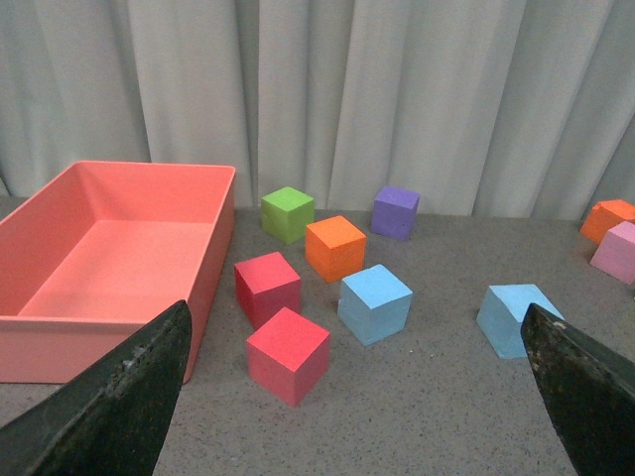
Operator: how far away is point (279, 364) from the camera in this shot
Use millimetres.
Robot: 361 mm
Operator: how far away is point (583, 304) from the camera in this shot
Use millimetres.
Robot: 542 mm
Operator: how far away is point (498, 431) from the camera in this shot
Use millimetres.
Robot: 376 mm
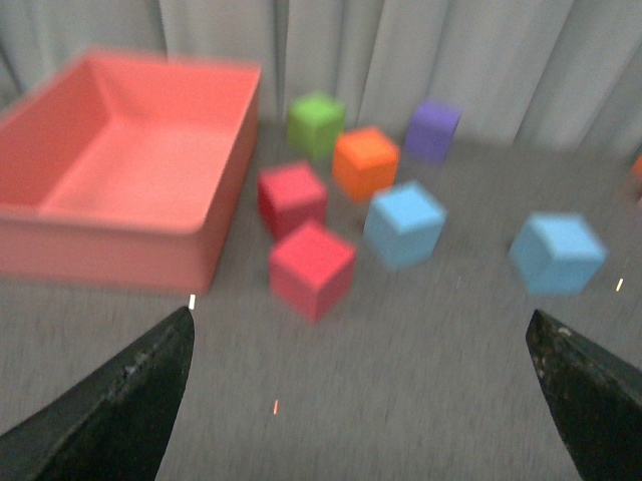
Operator: how far away is point (379, 257) from the camera in this shot
Use millimetres.
Robot: 423 mm
Operator: how far away is point (353, 56) from the camera in this shot
Use millimetres.
Robot: 606 mm
Operator: how far away is point (139, 316) from the camera in this shot
Use millimetres.
Robot: 351 mm
